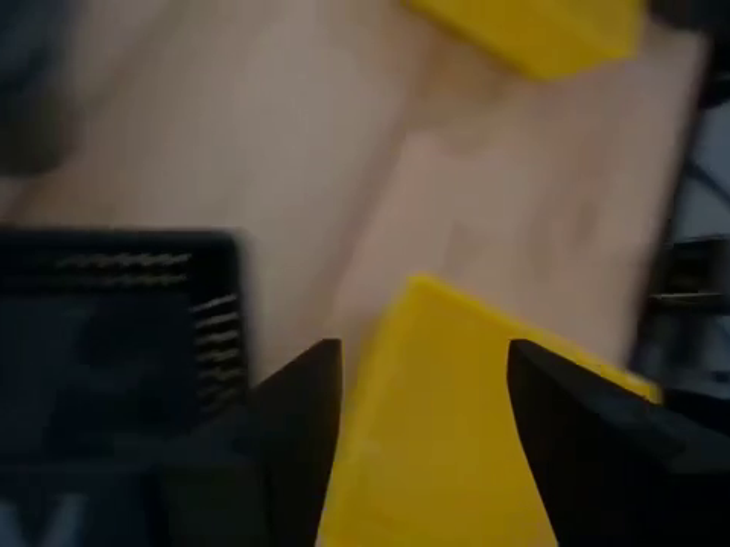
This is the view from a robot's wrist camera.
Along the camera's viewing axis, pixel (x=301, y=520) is 2.9 inches out.
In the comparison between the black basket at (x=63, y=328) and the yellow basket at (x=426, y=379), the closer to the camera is the black basket.
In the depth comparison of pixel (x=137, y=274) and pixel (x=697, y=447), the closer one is pixel (x=697, y=447).
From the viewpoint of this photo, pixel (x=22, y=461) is 7.4 inches away.
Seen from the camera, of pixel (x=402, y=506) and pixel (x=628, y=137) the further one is pixel (x=628, y=137).
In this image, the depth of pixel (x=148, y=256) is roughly 7.2 inches.
